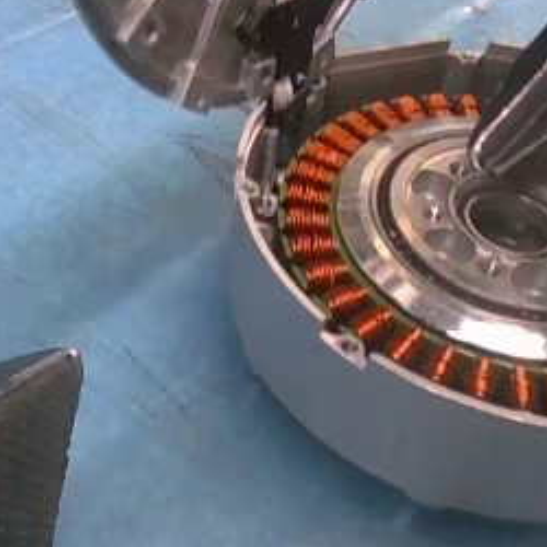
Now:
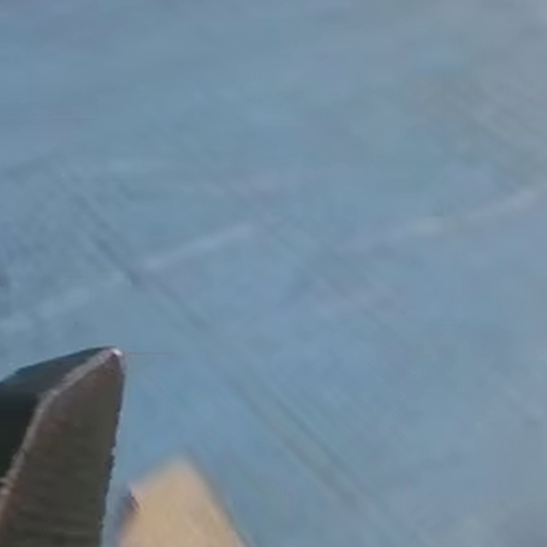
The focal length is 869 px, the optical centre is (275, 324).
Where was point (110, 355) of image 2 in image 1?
on the gripper
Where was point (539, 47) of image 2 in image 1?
out of view
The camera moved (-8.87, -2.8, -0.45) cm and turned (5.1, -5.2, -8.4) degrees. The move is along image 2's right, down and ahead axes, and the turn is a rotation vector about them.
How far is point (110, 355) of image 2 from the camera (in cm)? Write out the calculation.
Same point in image 1: it moves with the camera, so can't triangulate
Depth: about 10.3 cm
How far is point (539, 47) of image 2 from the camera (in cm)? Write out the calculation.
Same point in image 1: out of view, so can't triangulate
Depth: about 31.4 cm
